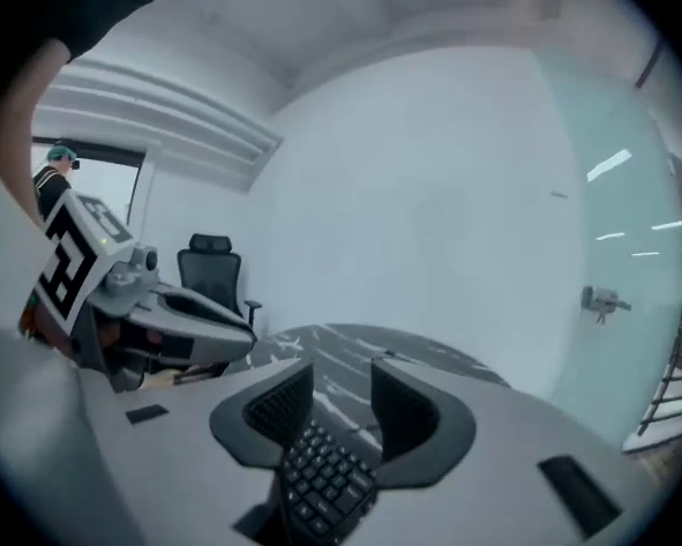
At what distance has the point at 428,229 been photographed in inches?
28.53

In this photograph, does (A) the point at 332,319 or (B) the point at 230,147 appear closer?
(A) the point at 332,319

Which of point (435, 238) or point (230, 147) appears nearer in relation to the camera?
point (435, 238)

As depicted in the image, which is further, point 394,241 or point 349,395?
point 394,241

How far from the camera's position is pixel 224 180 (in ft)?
4.78

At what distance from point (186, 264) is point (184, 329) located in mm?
1530

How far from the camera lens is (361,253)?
0.92 m

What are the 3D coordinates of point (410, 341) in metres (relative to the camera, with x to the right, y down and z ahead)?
(0.288, 0.283, 0.671)

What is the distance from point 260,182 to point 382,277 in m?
1.50

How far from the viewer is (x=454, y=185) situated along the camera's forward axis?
651mm

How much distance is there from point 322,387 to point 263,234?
4.548 ft

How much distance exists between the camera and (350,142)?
952 mm

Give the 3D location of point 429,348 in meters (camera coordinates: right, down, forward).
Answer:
(0.353, 0.298, 0.618)

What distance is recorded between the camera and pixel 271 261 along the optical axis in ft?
4.46

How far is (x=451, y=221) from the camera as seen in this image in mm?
667

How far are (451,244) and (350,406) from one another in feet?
2.32

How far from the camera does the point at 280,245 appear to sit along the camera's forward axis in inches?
51.00

